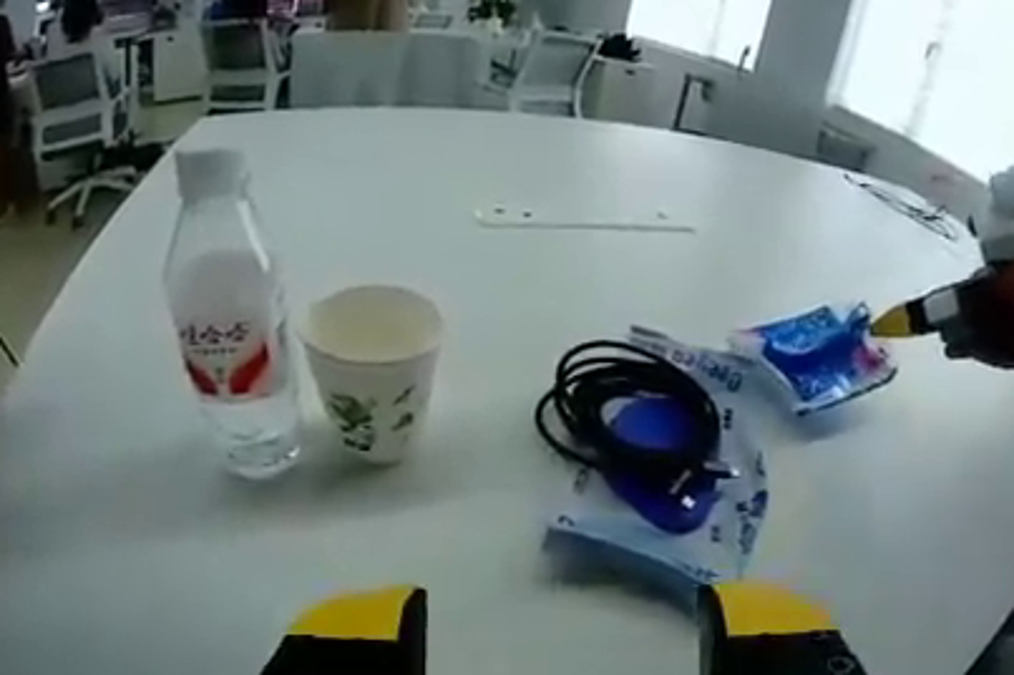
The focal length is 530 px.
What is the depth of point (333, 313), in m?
0.257
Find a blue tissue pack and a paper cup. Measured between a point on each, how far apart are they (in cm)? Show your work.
Blue tissue pack: pixel (819, 361), depth ~ 38.8 cm
Paper cup: pixel (373, 338), depth ~ 27.3 cm
Offset in the image plane ~ 30.5 cm
Depth offset = 38.8 - 27.3 = 11.5 cm
Distance = sqrt(offset in the image plane**2 + depth offset**2) = sqrt(30.5**2 + 11.5**2) = 32.6 cm
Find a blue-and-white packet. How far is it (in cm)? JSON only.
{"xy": [713, 552], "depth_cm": 26.2}
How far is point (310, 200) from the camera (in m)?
0.540
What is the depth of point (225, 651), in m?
0.171
